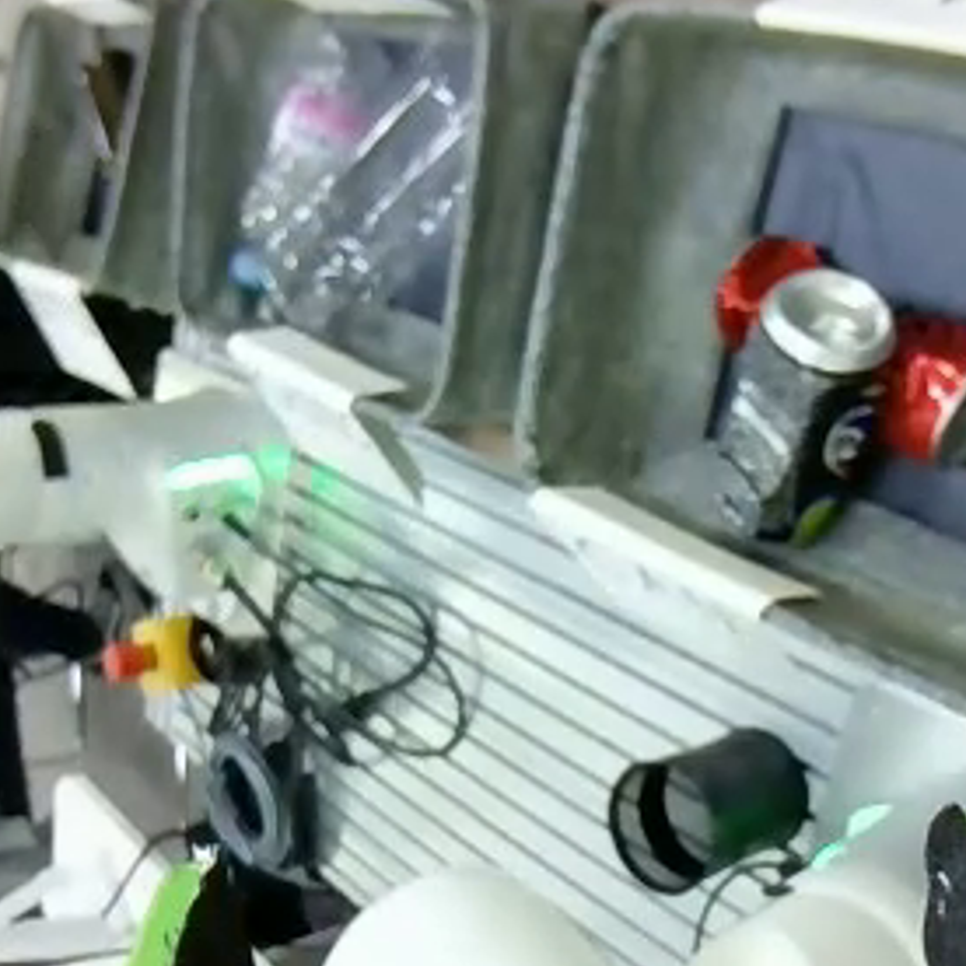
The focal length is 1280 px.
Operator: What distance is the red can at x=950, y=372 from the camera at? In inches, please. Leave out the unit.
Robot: 18.7
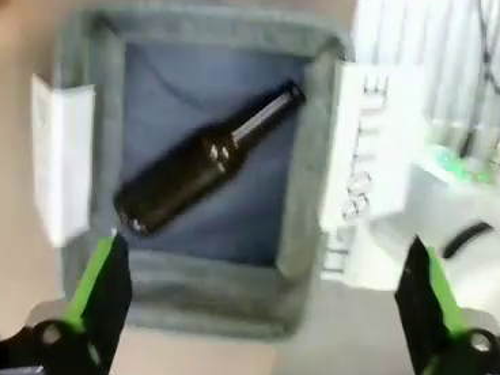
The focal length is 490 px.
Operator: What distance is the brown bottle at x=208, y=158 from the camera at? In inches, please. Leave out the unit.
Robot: 16.5
